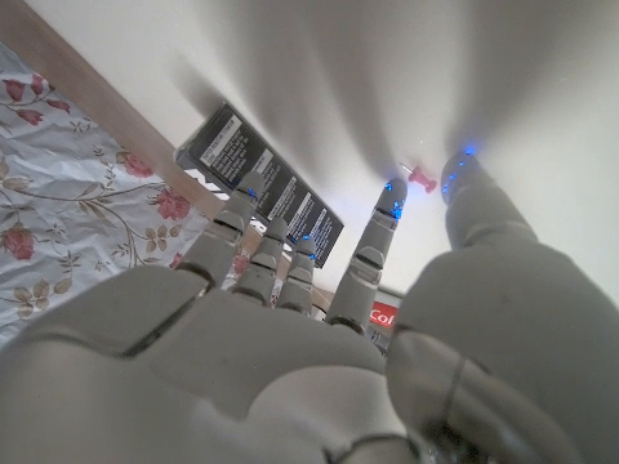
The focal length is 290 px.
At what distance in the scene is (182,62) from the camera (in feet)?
0.612

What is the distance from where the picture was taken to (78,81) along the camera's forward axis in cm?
35.8

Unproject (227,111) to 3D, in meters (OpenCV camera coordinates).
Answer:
(-0.053, -0.072, 0.194)

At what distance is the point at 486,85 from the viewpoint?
10.1 cm

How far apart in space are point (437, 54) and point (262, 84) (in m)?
0.097

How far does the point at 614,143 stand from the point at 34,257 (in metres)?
0.606

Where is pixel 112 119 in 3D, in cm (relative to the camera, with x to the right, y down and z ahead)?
(-26.4, -14.0, 40.7)

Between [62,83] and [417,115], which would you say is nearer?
[417,115]

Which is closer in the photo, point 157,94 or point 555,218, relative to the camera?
point 555,218

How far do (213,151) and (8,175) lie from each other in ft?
1.357

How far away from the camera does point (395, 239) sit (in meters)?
0.226

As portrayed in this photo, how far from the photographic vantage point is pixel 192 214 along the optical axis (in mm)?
589

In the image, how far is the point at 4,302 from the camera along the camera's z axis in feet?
1.363

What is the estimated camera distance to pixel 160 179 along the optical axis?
0.544m

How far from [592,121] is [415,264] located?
16.4 cm

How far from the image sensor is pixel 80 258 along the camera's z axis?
46.9cm

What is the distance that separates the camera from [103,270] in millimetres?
489

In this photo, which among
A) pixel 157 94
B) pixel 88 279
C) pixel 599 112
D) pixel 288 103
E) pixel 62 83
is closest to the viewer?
pixel 599 112

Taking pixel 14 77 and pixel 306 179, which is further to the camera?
pixel 14 77

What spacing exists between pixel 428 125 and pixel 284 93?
0.079 metres

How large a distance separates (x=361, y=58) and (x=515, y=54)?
0.054 meters

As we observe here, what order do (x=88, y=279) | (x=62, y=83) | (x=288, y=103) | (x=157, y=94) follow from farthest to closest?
1. (x=88, y=279)
2. (x=62, y=83)
3. (x=157, y=94)
4. (x=288, y=103)

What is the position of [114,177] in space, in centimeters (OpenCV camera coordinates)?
(-32.0, -8.2, 49.5)
